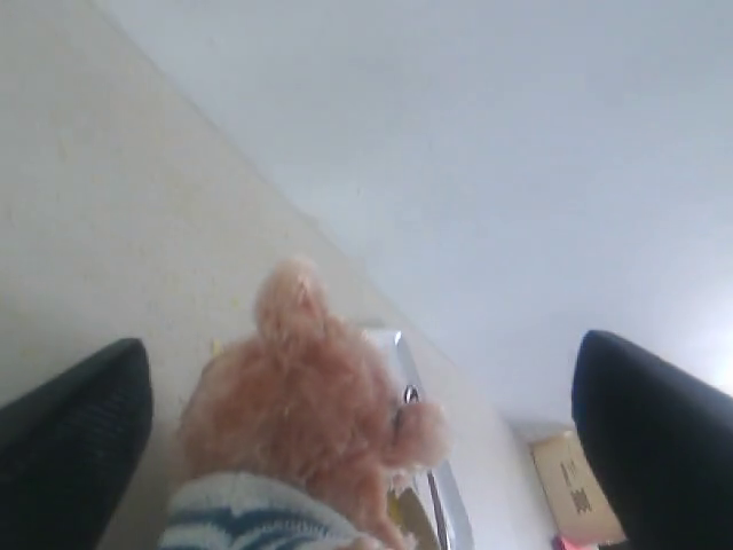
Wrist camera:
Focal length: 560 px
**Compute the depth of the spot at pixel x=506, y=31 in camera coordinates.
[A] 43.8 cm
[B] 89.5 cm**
[A] 43.8 cm

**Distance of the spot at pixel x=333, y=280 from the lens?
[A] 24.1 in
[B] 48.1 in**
[A] 24.1 in

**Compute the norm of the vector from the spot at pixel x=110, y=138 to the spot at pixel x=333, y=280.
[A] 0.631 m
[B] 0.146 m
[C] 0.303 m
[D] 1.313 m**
[C] 0.303 m

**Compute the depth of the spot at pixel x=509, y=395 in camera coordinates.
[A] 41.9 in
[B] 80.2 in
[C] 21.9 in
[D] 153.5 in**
[A] 41.9 in

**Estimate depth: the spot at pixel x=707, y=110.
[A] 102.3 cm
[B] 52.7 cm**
[B] 52.7 cm

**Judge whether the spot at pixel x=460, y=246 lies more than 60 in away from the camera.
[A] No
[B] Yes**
[A] No

